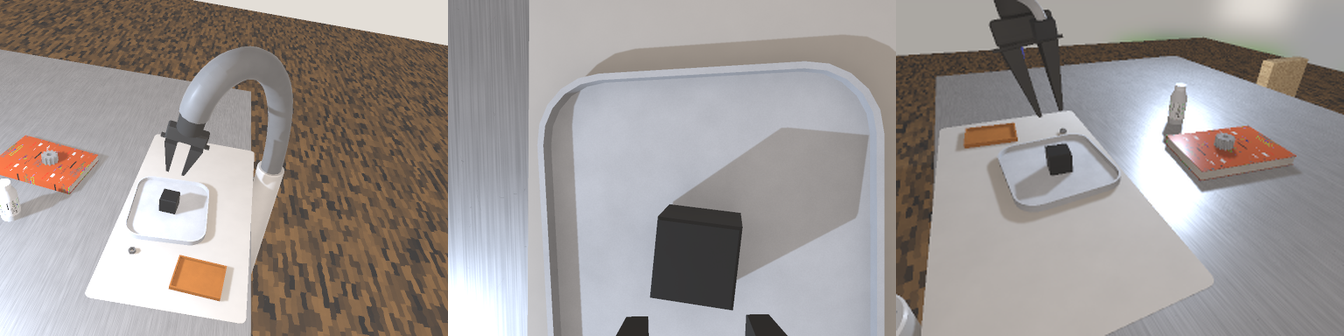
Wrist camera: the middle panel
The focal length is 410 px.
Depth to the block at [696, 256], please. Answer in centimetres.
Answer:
22 centimeters.
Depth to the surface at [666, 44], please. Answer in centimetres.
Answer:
26 centimeters.
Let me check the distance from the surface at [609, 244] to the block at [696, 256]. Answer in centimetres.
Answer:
8 centimeters.
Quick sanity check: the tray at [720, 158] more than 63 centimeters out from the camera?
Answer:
No.
